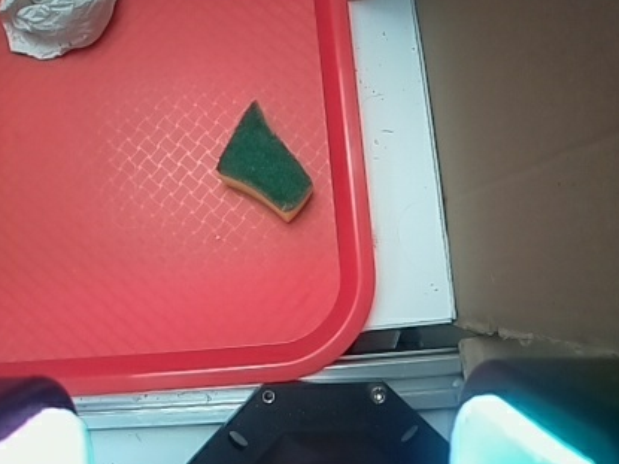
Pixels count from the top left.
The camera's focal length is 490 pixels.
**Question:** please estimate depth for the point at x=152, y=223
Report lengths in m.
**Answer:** About 0.297 meters from the camera.

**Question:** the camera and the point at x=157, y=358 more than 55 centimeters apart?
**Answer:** No

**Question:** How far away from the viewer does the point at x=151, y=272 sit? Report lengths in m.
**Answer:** The point at x=151, y=272 sits about 0.294 meters away.

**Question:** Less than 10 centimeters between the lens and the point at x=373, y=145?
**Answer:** No

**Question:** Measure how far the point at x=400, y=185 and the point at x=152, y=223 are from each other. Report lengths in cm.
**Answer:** Roughly 15.6 centimeters in a straight line.

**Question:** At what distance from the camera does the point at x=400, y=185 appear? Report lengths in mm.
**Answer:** It's 314 millimeters away.

